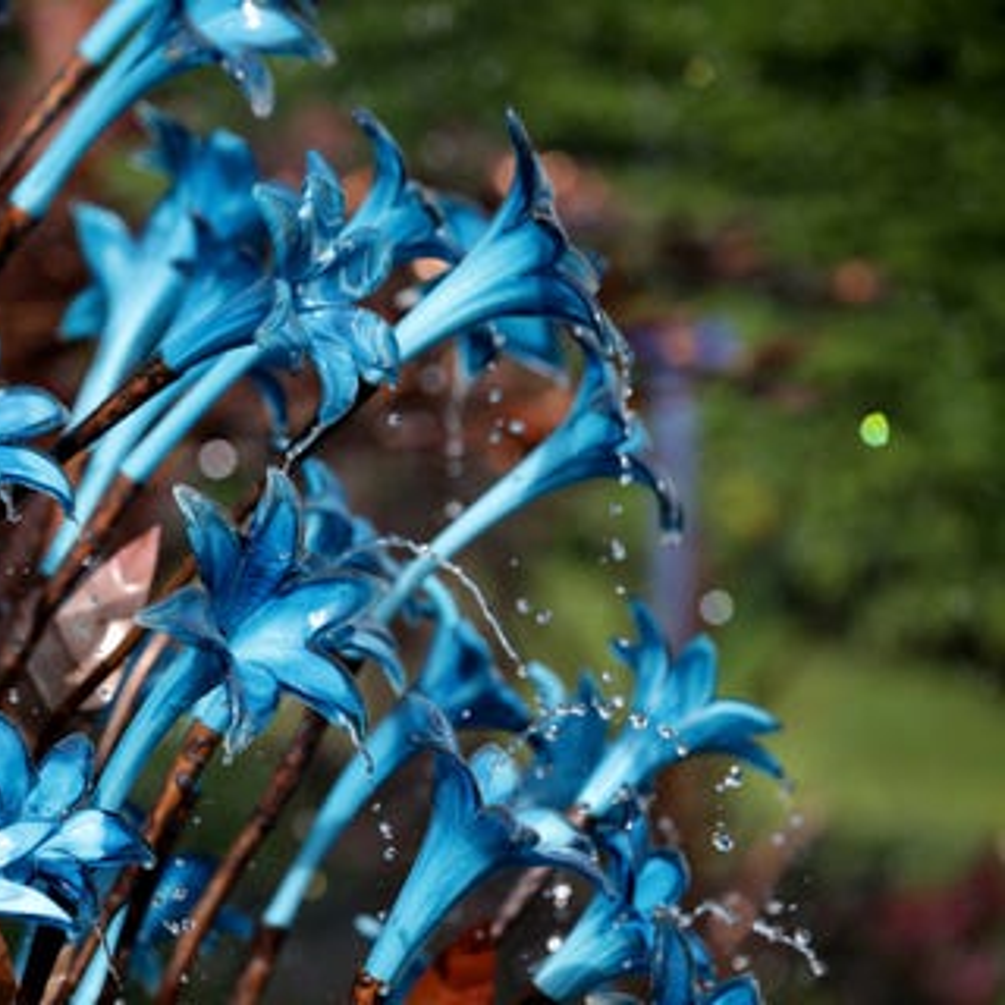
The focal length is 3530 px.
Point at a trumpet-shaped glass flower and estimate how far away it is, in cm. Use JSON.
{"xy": [403, 739], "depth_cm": 174.1}
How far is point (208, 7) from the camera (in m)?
1.74
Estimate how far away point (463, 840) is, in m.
1.66
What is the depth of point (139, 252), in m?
1.97
